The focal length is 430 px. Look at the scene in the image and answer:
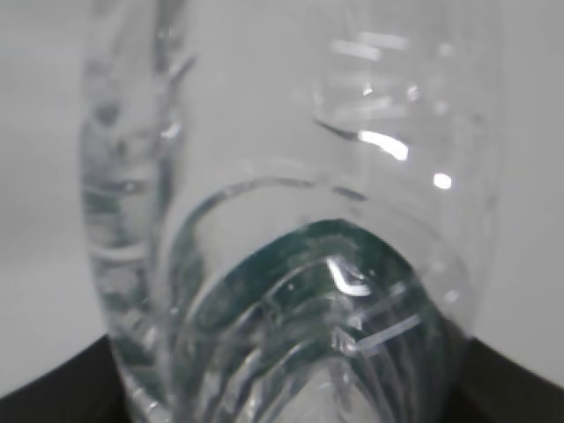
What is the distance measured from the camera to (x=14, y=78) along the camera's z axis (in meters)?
0.261

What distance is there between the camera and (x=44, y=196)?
29.3 cm

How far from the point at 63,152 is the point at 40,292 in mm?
100

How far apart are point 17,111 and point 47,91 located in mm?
24

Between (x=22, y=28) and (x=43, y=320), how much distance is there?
0.195m

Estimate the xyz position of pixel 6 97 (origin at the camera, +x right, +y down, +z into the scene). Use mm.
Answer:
(-165, -58, 259)

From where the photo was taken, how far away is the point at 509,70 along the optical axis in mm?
350

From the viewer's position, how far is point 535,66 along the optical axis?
34.1 centimetres

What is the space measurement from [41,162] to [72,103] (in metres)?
0.045

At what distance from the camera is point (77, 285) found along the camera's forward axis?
32.1 centimetres

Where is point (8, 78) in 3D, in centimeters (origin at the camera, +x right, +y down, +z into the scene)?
(-16.3, -6.9, 25.8)

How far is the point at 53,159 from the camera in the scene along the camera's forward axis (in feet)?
0.964

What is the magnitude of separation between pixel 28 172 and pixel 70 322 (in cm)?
11.3

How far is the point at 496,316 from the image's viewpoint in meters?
0.325

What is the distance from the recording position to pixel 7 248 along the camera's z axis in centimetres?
27.8

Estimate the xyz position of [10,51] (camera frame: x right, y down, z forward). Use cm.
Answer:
(-16.1, -8.5, 25.5)

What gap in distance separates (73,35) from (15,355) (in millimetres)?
220

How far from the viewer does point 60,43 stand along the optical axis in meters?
0.281
